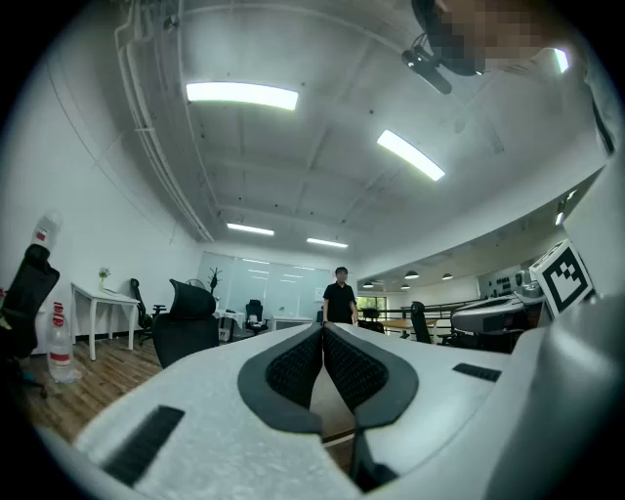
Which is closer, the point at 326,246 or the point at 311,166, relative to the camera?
the point at 311,166

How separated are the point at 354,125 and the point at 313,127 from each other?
693 mm

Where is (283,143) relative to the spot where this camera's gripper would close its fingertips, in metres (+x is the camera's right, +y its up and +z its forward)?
(-0.648, 2.082, 2.281)

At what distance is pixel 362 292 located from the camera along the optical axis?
267.88 inches

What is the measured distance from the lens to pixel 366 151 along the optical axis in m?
2.461

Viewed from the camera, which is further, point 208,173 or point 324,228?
point 324,228

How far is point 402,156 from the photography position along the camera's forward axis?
5.011ft

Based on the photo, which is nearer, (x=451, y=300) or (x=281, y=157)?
(x=281, y=157)

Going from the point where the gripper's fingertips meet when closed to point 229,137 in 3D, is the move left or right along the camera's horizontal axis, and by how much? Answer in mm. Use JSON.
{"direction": "left", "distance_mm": 1669}

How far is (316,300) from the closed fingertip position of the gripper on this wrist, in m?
4.800

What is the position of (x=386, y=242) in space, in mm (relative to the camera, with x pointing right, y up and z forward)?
(2097, 238, 4282)

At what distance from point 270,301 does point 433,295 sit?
716.4cm

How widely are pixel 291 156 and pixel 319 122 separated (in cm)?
92.0

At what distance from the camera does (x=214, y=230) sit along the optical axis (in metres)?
4.275

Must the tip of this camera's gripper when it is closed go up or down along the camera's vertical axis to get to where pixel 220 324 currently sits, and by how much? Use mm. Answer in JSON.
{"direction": "down", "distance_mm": 1894}

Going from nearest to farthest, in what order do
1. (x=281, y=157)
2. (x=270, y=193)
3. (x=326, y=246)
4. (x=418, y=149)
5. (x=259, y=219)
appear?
1. (x=418, y=149)
2. (x=281, y=157)
3. (x=270, y=193)
4. (x=259, y=219)
5. (x=326, y=246)

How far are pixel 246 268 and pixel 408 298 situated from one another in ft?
24.643

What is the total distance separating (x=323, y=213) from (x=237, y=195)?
2.542 metres

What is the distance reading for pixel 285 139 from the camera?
231.6 cm

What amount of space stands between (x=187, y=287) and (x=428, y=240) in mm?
3966

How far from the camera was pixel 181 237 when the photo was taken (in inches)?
116.87

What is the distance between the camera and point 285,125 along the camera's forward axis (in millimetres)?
2055

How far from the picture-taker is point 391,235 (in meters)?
4.122

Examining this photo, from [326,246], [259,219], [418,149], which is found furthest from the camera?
[326,246]

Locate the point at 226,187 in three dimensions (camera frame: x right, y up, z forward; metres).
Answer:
(-2.431, 1.662, 3.387)

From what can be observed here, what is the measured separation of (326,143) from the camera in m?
2.367

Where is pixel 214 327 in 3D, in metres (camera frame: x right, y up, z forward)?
(-0.600, -0.450, 0.699)
